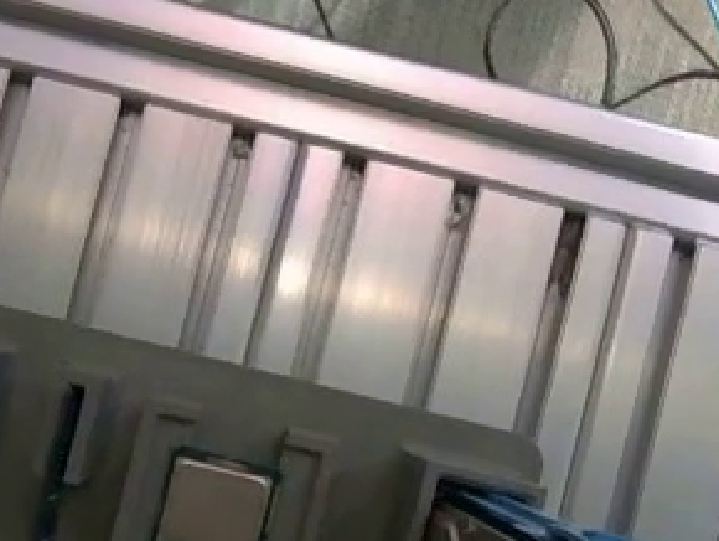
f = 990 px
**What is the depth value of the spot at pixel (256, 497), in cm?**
I'd say 31 centimetres.

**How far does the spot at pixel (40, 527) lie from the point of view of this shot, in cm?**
Approximately 30 centimetres.

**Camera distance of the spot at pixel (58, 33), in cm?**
I'd estimate 35 centimetres.

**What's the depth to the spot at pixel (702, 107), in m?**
Roughly 1.27 metres from the viewpoint.

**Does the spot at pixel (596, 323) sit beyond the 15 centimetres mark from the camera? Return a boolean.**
true

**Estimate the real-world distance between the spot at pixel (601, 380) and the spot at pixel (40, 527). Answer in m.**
Just about 0.20 metres.

